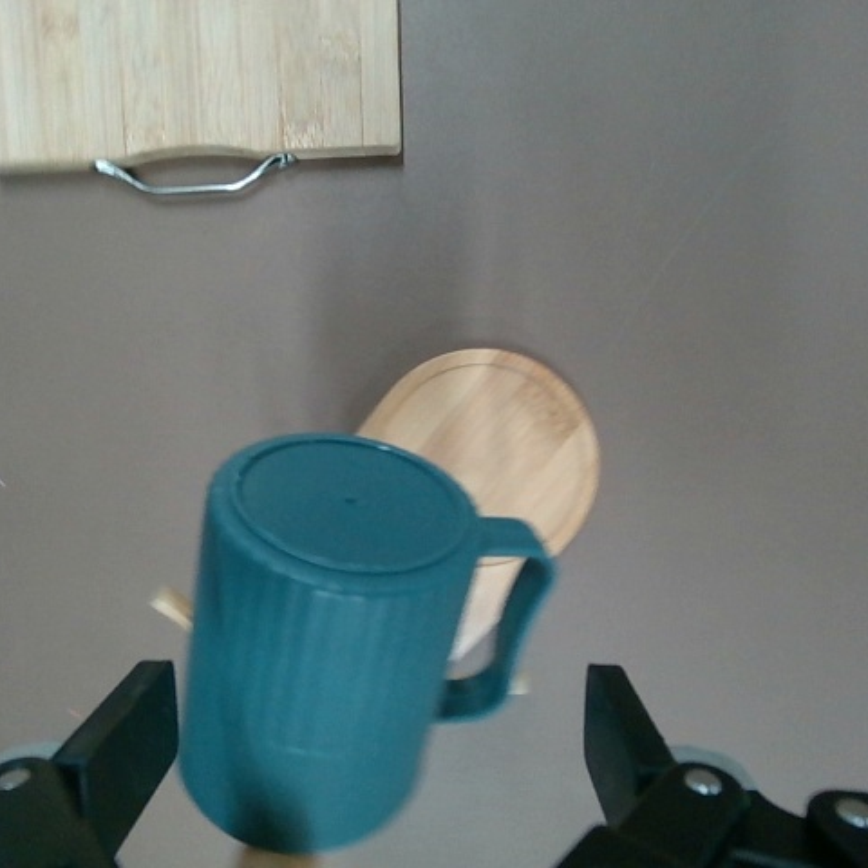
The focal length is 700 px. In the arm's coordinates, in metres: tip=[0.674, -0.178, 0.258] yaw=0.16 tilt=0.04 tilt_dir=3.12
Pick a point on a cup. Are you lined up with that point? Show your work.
Cup: pixel (331, 633)
Going straight down, the gripper lands at: (384, 686)
Error right in the picture ≈ -0.011 m
Error up in the picture ≈ 0.017 m
Picture right, in the arm's axes = (cos(yaw), sin(yaw)) = (cos(0.16), sin(0.16)) = (0.987, 0.159)
Picture up, in the arm's axes = (-sin(yaw), cos(yaw)) = (-0.159, 0.987)
Move = error right × picture right + error up × picture up = -0.011 × (0.987, 0.159) + 0.017 × (-0.159, 0.987) = (-0.014, 0.015) m
Goal = tip + move = (0.674, -0.178) + (-0.014, 0.015) = (0.660, -0.163) m
Length of the move = √((-0.014)² + 0.015²) = 0.021 m
Lined up (within 0.02 m)? 0.021 ≥ 0.02, so no
